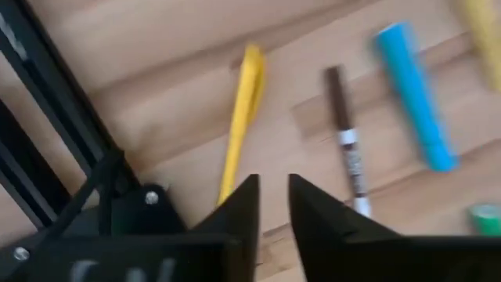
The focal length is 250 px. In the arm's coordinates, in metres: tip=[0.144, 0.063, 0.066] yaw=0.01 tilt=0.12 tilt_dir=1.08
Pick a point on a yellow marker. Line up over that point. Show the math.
Yellow marker: at (241, 121)
Where the gripper would land: (259, 141)
Offset right in the image ≈ -0.014 m
Offset up in the image ≈ 0.018 m
Image right, in the arm's axes = (cos(yaw), sin(yaw)) = (cos(0.01), sin(0.01)) = (1.000, 0.010)
Image up, in the arm's axes = (-sin(yaw), cos(yaw)) = (-0.010, 1.000)
Move = offset right × image right + offset up × image up = -0.014 × (1.000, 0.010) + 0.018 × (-0.010, 1.000) = (-0.014, 0.018) m
Target = tip + move = (0.144, 0.063) + (-0.014, 0.018) = (0.130, 0.081) m
Distance to move = √((-0.014)² + 0.018²) = 0.023 m
Lined up before the move (within 0.02 m)? 0.023 ≥ 0.02, so no
